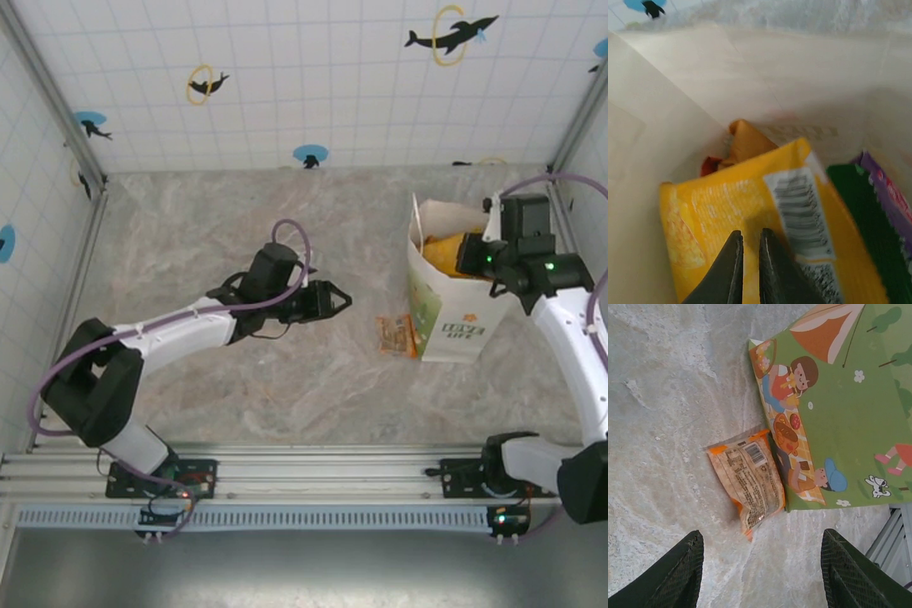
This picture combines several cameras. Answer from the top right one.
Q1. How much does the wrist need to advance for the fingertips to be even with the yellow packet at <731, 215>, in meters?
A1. That'd be 0.027 meters.

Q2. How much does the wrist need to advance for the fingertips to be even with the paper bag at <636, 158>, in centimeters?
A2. Estimated 6.5 centimeters.

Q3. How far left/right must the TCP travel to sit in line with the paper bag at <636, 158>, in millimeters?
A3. Should be 71 millimeters left.

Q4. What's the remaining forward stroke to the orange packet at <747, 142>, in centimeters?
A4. Something like 11.1 centimeters.

